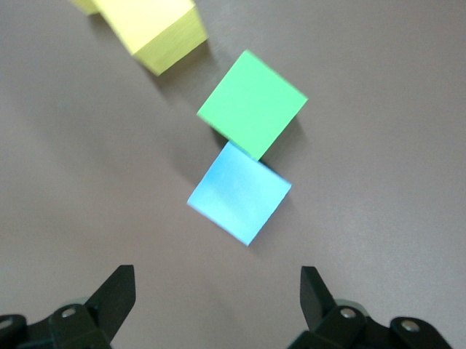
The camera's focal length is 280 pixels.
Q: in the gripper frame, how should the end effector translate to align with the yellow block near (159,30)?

Move 4.8cm left and 17.0cm up to align with the yellow block near (159,30).

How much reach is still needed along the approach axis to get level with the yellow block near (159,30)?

The yellow block near (159,30): 6.5cm.

